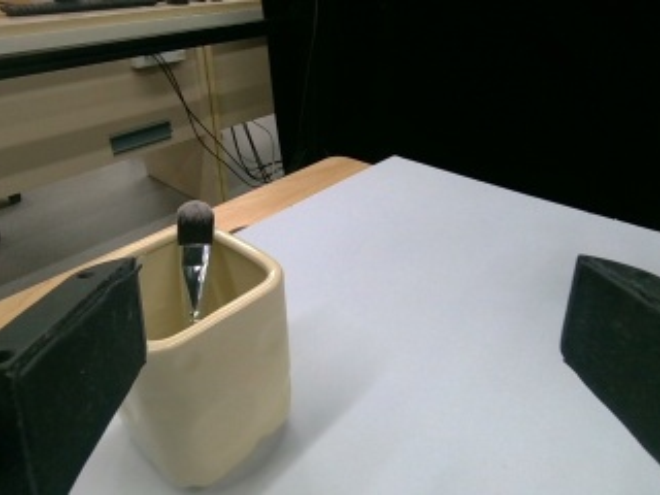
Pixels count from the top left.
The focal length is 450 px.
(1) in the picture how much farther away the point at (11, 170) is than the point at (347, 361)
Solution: Approximately 88.0 cm.
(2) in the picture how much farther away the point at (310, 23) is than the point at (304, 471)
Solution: Approximately 110.6 cm.
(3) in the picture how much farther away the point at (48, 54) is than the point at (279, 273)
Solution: Approximately 66.2 cm.
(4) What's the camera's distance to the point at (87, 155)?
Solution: 132.5 cm or so.
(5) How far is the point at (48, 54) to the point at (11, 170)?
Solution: Estimated: 47.7 cm.
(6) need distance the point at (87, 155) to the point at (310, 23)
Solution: About 78.9 cm apart.
